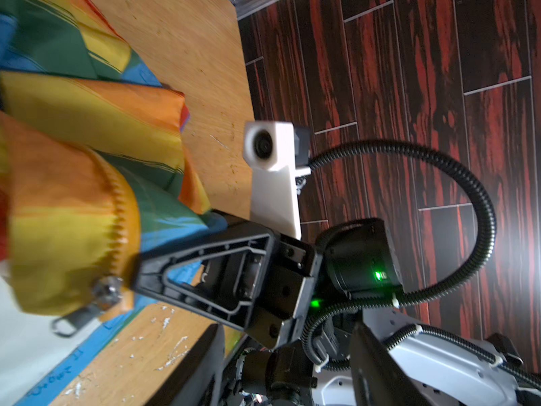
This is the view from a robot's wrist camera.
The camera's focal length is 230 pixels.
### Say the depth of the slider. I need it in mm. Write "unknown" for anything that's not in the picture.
It's roughly 100 millimeters from the lens.

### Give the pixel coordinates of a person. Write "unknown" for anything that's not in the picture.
unknown

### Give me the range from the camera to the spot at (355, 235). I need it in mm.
Around 204 millimeters.

